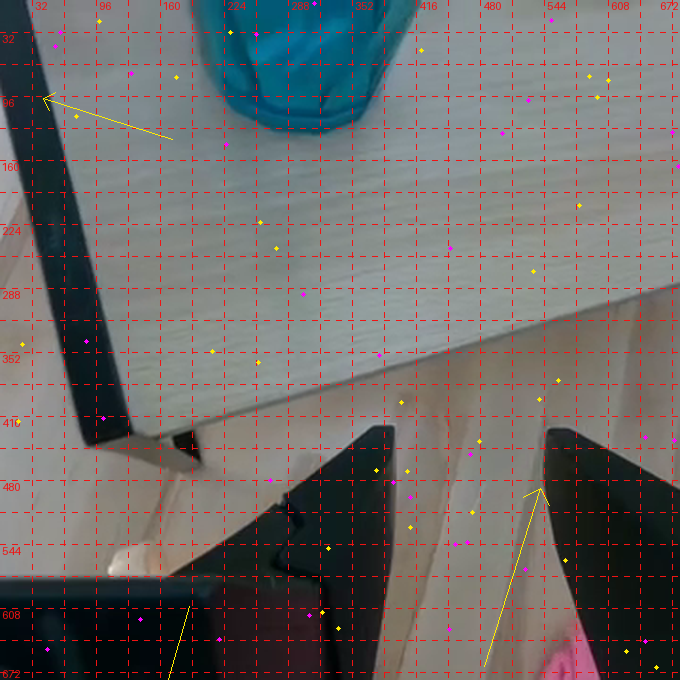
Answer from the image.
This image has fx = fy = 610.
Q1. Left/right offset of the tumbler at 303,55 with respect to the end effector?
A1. left: 4.5 cm

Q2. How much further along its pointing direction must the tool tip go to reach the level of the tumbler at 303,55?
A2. approximately 10.6 cm

